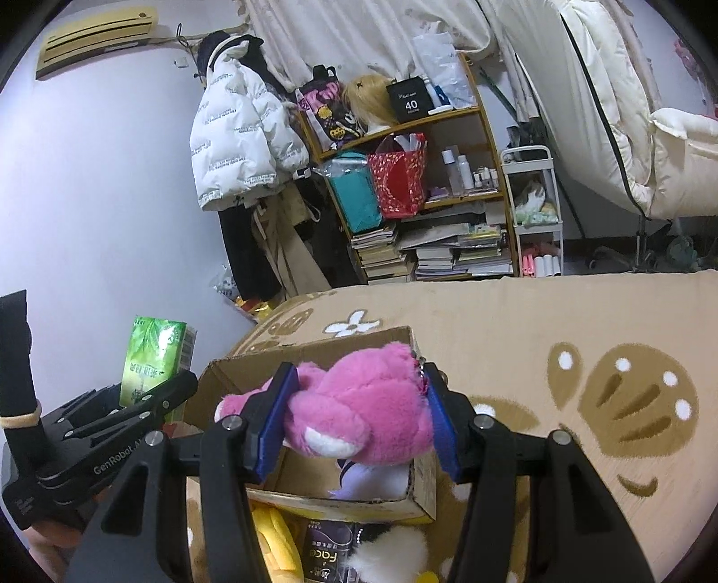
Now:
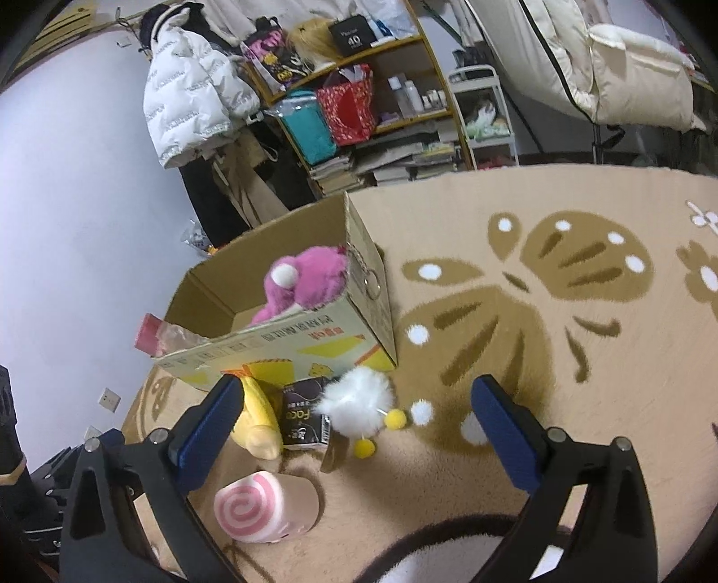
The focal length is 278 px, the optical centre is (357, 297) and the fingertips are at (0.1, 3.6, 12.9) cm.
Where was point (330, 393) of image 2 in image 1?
[363, 551]
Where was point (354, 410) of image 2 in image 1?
[385, 571]
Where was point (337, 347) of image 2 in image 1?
[379, 514]
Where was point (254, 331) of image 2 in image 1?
[291, 499]
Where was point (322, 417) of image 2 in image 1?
[350, 569]
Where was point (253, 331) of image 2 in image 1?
[290, 499]
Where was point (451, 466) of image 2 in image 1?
out of view
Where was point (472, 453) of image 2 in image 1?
out of view
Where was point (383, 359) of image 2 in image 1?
[423, 519]
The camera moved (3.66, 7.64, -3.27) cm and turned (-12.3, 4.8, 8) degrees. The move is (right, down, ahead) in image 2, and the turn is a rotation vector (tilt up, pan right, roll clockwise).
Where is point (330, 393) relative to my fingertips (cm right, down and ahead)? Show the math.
Match in image 1: (363, 551)
Lens distortion: too large to triangulate
Depth by eye ≈ 20.9 cm
Right of the camera ≈ -2.1 cm
Down from the camera ≈ 7.5 cm
Offset = (right, down, depth) − fingertips = (-2.1, 7.5, 20.9) − (0.1, 3.6, 12.9) = (-2.2, 3.9, 8.0) cm
Is that point where the fingertips would close? no
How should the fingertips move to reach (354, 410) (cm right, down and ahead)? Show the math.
Match in image 1: (385, 571)
Lens distortion: too large to triangulate
Depth by eye ≈ 19.7 cm
Right of the camera ≈ -0.3 cm
Down from the camera ≈ 8.5 cm
Offset = (right, down, depth) − fingertips = (-0.3, 8.5, 19.7) − (0.1, 3.6, 12.9) = (-0.4, 4.9, 6.8) cm
Is that point where the fingertips would close? no
